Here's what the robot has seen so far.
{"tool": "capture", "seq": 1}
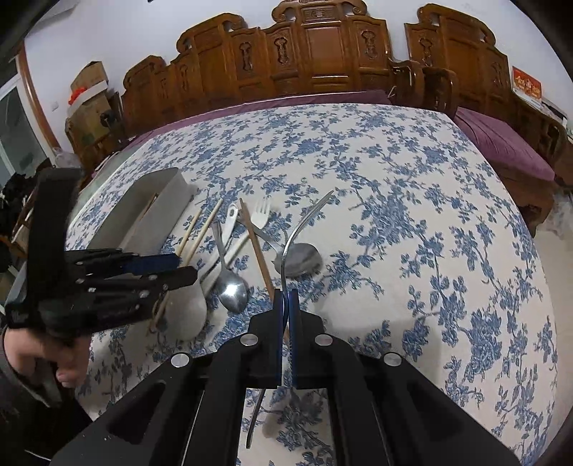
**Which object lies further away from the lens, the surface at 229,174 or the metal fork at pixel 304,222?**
surface at 229,174

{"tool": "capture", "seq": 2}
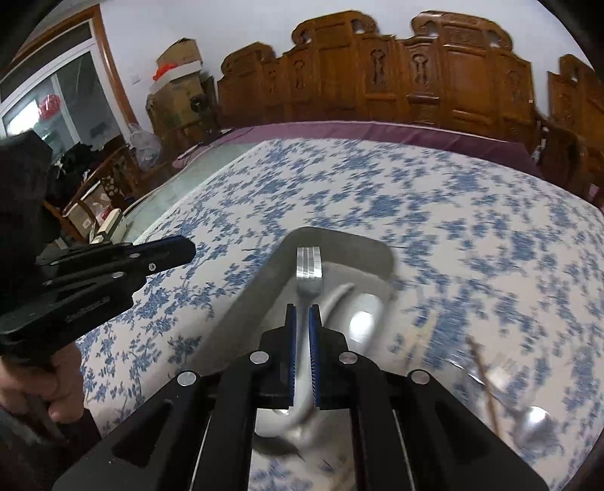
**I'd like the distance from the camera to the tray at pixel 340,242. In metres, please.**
0.248

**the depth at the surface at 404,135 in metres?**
0.800

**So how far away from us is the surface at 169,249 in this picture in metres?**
0.140

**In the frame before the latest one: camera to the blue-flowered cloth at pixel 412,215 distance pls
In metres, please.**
0.231

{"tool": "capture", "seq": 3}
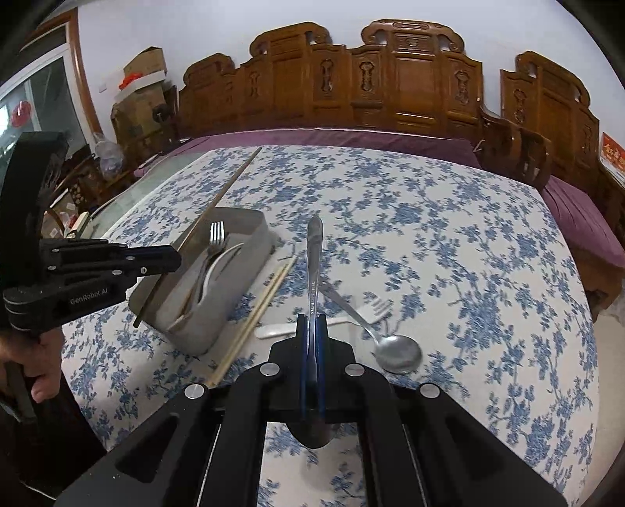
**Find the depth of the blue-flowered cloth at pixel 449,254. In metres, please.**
0.300

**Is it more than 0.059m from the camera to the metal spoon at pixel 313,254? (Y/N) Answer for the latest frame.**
Y

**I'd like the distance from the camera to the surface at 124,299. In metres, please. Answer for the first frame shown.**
0.109

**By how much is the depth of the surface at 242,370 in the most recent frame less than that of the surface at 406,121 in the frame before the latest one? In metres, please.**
0.688

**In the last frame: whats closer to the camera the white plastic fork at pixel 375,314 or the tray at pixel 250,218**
white plastic fork

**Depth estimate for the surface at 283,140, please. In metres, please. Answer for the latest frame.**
1.054

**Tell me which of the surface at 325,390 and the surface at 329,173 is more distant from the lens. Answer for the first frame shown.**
surface at 329,173

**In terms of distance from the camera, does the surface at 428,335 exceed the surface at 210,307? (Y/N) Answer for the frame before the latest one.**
N

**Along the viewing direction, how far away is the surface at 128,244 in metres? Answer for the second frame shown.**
0.134

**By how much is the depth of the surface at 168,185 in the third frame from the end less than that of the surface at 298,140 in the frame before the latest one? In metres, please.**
0.352

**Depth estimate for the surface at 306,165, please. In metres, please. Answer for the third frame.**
0.541

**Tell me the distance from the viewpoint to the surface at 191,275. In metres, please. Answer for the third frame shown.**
0.334

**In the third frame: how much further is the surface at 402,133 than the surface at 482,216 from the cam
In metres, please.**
0.631

